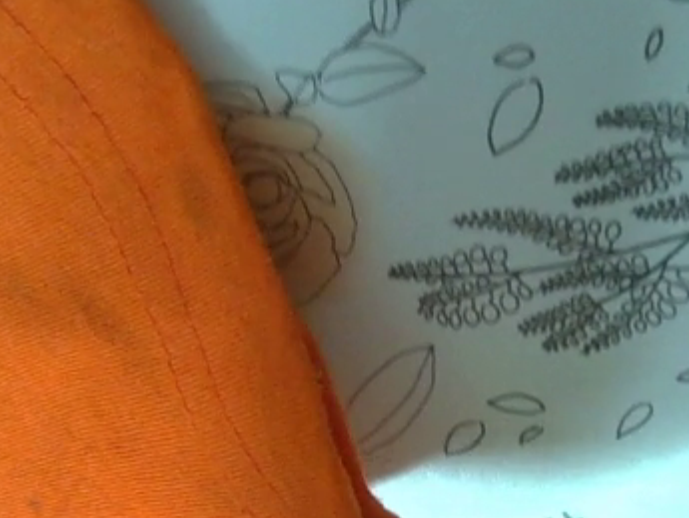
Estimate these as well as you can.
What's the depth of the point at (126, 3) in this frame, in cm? Roughly 9.0 centimetres from the viewpoint.
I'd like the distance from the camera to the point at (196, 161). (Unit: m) About 0.094 metres.
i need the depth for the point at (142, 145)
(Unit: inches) Around 3.7 inches.
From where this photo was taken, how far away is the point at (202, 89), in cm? The depth is 9.3 centimetres.
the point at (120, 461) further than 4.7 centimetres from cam yes
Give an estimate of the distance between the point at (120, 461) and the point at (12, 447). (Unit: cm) It comes to 1.8 centimetres.
